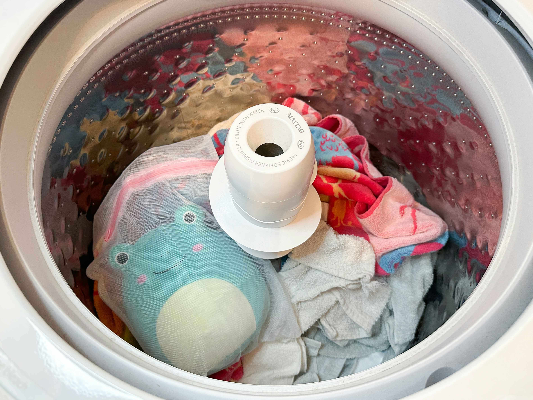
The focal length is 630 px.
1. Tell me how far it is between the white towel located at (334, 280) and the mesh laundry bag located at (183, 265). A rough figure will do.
19 centimeters
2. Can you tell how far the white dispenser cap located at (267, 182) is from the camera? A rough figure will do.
58 centimeters
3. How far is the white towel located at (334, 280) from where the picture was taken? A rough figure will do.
78 centimeters
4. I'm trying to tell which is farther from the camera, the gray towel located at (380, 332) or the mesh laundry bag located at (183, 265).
the gray towel
